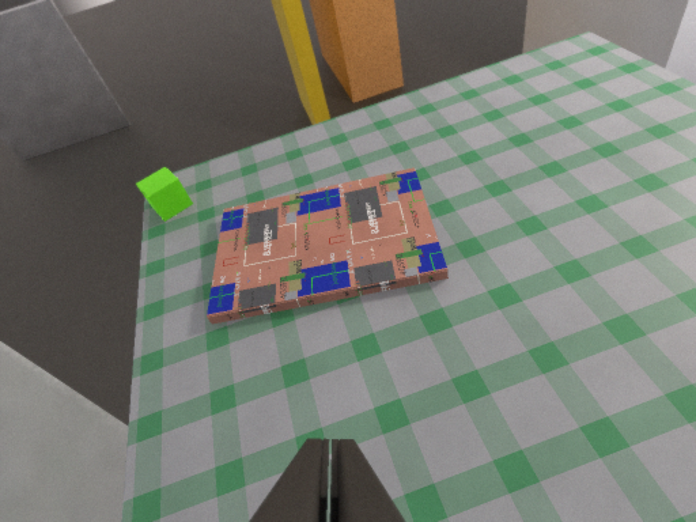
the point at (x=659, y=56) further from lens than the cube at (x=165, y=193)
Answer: Yes
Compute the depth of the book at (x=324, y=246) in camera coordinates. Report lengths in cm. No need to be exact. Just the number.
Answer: 39
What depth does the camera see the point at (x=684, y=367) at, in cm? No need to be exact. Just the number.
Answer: 27
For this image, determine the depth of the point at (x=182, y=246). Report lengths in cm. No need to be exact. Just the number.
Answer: 44
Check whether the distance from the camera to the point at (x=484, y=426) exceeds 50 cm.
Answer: No
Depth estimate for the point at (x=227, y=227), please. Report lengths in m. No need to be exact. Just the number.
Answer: 0.43
